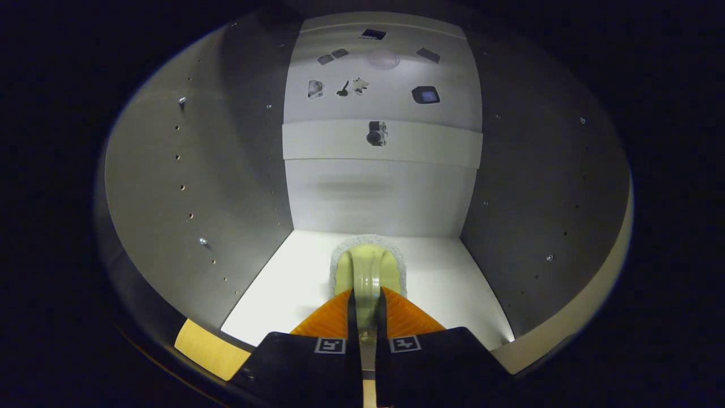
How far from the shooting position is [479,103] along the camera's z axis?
8.46 inches

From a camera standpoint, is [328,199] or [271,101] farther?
[328,199]

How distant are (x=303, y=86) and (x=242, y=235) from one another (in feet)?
0.91

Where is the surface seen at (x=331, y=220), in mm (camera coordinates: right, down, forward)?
(-67, 18, 335)

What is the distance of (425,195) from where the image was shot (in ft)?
0.99

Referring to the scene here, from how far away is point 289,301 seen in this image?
191 mm

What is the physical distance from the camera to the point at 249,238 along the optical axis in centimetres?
21.3

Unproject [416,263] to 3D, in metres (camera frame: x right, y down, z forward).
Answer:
(0.076, 0.093, 0.273)

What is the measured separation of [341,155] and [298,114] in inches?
4.41

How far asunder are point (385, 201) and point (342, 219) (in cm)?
8.7

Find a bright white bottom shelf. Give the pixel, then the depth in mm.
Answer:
(294, 283), 221 mm

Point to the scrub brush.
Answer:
(368, 266)

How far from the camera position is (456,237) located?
33.7 cm

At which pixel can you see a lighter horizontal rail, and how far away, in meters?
(430,144), 0.261 meters

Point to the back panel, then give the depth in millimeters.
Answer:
(379,192), 305 millimeters

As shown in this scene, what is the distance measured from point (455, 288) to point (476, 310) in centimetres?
5.2

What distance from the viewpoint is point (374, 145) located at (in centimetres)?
26.8

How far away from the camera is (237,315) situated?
0.15 m

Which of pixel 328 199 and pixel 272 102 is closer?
pixel 272 102

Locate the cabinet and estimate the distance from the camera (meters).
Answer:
(226, 187), 0.166 meters

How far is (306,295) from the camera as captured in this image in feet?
0.67
